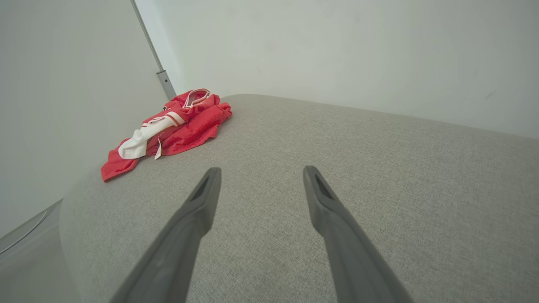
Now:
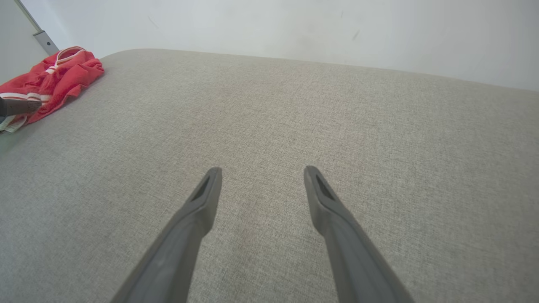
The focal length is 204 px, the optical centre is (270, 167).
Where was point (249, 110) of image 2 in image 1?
[411, 175]
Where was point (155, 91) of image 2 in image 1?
[291, 140]
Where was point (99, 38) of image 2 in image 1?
[208, 80]
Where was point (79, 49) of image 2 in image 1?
[205, 91]
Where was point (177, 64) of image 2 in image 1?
[301, 113]
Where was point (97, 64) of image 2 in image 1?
[228, 107]
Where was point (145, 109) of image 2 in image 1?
[288, 158]
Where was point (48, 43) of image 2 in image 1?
[166, 80]
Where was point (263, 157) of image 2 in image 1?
[457, 239]
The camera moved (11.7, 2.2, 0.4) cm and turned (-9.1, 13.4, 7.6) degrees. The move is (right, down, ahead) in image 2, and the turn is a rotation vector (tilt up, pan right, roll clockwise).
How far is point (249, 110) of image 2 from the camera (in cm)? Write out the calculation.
In image 1: (411, 175)
Lens distortion: small
With the camera's turn undone = (411, 175) rotated by (9.1, -13.4, -7.6) degrees = (348, 130)
Disparity in x = 348 - 249 = 99 px
Pixels from centre = 348 - 270 = 78 px
Depth = (focal length * move right - pixels from centre * move ahead) / disparity = (204 * 11.7 - 78 * 0.4) / 99 = (2386.8 - 31.2) / 99 = 2355.6 / 99 = 23.8 cm
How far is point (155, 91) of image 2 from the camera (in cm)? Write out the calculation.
In image 1: (291, 140)
Lens distortion: small
With the camera's turn undone = (291, 140) rotated by (9.1, -13.4, -7.6) degrees = (237, 106)
Disparity in x = 237 - 155 = 82 px
Pixels from centre = 237 - 270 = -33 px
Depth = (focal length * move right - pixels from centre * move ahead) / disparity = (204 * 11.7 - (-33) * 0.4) / 82 = (2386.8 - (-13.2)) / 82 = 2400 / 82 = 29.3 cm
